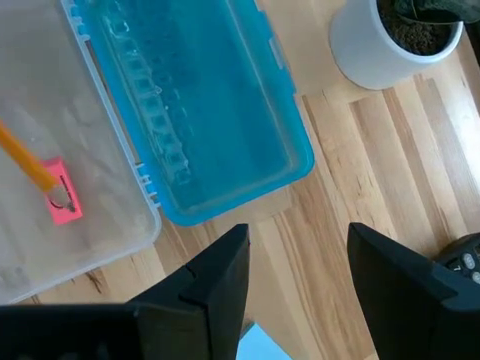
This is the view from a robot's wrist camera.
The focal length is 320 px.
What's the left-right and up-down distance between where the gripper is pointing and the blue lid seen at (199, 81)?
Left by 0.08 metres; up by 0.04 metres
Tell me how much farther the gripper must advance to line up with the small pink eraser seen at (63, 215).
Around 0.12 metres
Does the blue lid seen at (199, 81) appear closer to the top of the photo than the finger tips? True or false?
True
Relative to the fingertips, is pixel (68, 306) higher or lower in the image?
Lower
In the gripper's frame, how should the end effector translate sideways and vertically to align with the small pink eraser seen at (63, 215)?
Left by 0.17 metres; down by 0.05 metres
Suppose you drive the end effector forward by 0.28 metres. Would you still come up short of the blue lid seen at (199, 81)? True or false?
False
